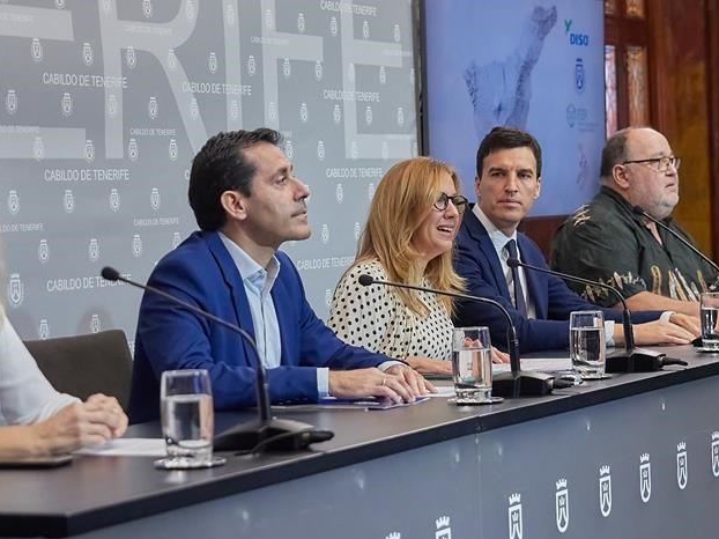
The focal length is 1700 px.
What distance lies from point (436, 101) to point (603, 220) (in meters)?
1.89

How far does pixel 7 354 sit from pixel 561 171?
218 inches

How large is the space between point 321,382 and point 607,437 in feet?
2.11

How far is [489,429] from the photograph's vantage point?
10.4 feet

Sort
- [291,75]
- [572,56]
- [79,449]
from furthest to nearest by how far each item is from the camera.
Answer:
[572,56]
[291,75]
[79,449]

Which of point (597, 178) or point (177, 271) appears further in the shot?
point (597, 178)

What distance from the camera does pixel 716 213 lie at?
1105cm

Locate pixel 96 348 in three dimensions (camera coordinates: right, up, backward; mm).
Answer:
(-649, -195, -4200)

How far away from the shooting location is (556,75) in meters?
8.27

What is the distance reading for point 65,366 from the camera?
161 inches

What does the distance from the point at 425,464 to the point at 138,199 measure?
2.55m

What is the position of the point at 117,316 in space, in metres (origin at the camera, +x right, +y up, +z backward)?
(-0.74, -0.14, -5.23)

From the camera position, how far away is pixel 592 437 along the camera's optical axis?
140 inches

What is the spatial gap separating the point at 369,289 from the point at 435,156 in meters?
2.87

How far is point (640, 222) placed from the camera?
5623mm

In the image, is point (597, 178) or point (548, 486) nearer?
point (548, 486)

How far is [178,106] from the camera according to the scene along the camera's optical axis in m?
5.51

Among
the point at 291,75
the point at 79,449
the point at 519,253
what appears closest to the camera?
the point at 79,449

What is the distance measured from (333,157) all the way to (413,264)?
6.60ft

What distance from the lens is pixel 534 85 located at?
8081 millimetres

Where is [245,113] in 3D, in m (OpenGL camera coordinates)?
(-0.39, 0.53, -5.85)

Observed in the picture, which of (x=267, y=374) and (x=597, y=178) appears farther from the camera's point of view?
(x=597, y=178)

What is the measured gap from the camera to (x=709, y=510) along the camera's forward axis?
4.03 m
